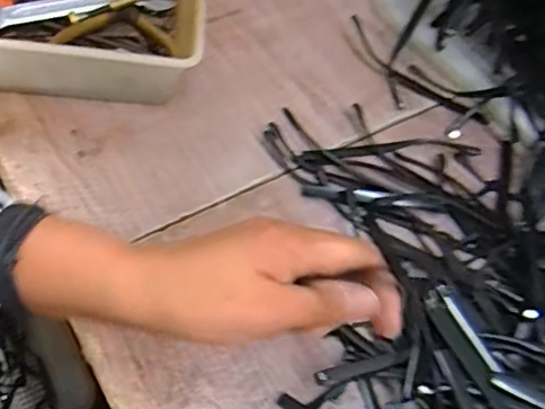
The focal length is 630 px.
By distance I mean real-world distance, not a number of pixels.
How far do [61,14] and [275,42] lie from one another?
0.184m

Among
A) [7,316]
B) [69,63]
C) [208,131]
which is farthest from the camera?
[7,316]

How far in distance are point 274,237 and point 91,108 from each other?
245mm

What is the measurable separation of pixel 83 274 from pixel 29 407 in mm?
854

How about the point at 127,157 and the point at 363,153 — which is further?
the point at 363,153

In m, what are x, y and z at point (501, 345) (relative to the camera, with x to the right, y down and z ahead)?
(0.134, 0.085, 0.427)

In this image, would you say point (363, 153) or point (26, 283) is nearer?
point (26, 283)

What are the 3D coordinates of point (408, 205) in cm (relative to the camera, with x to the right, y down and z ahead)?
(9.1, 0.0, 47.6)

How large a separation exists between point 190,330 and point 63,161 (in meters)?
0.222

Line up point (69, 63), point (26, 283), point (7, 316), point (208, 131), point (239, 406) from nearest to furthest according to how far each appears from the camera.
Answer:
1. point (26, 283)
2. point (239, 406)
3. point (69, 63)
4. point (208, 131)
5. point (7, 316)

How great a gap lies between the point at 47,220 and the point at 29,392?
33.57 inches

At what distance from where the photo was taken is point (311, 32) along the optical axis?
565mm

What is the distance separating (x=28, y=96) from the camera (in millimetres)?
470

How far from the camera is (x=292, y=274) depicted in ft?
0.973

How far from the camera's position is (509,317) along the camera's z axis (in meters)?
0.456

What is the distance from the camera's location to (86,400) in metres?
0.761

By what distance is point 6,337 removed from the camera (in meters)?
1.050

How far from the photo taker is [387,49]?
0.574 metres

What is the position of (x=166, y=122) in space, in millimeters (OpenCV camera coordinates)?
(-85, -64, 485)

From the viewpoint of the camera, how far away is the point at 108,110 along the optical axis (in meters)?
0.478

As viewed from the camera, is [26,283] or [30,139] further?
[30,139]

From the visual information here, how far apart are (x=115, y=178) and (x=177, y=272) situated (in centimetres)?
18.8

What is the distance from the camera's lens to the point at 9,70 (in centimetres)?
44.4
